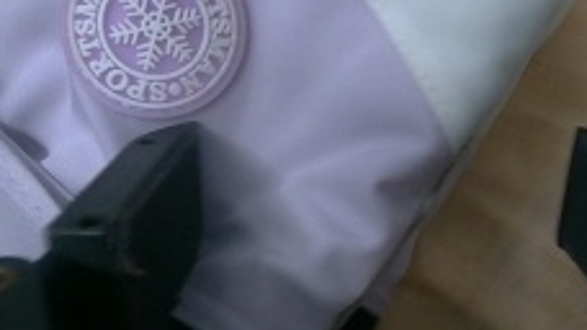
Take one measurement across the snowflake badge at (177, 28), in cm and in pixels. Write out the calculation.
Actual size ≈ 3.4 cm
Edges: (65, 28), (245, 28)
Size in the image = 245 − 65 = 180 px
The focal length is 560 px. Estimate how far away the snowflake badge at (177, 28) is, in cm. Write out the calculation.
Distance = focal length × actual size ÷ size in the image = 560 × 3.4 ÷ 180 = 10.6 cm
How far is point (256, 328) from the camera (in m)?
0.09
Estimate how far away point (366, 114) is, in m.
0.10
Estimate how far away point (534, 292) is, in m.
0.12
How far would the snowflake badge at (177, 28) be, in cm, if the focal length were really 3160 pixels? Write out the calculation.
Distance = focal length × actual size ÷ size in the image = 3160 × 3.4 ÷ 180 = 59.7 cm
